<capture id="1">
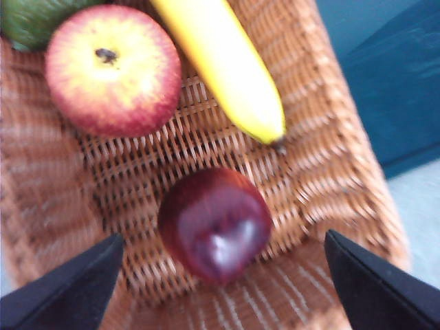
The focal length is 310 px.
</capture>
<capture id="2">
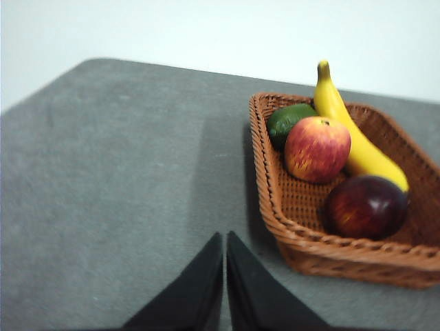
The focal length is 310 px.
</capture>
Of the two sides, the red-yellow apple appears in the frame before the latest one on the left.
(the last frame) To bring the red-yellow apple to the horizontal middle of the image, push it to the left.
